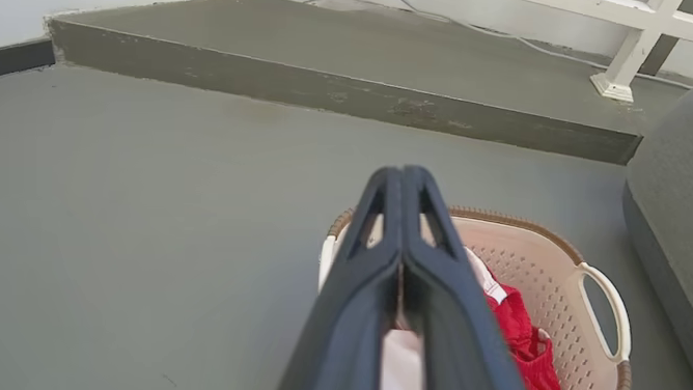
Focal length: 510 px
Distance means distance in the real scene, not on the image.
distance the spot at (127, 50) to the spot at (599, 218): 814 millimeters.
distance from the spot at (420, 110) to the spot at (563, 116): 264 millimeters.
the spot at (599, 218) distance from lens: 814 millimeters.
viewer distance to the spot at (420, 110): 872 millimeters.
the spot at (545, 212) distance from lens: 799 millimeters.
